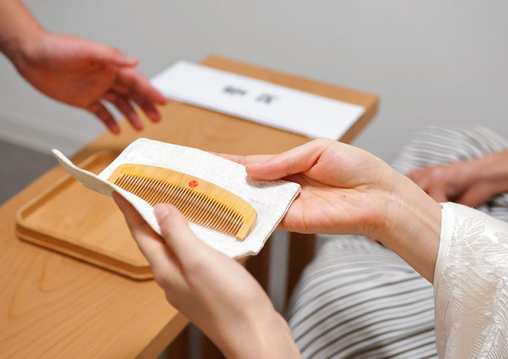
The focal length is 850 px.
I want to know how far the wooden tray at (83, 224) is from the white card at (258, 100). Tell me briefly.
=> About 30.4 cm, straight-line.
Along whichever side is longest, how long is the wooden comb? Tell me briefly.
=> Somewhere around 11.0 cm.
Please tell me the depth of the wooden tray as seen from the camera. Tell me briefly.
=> 76.2 cm, roughly.
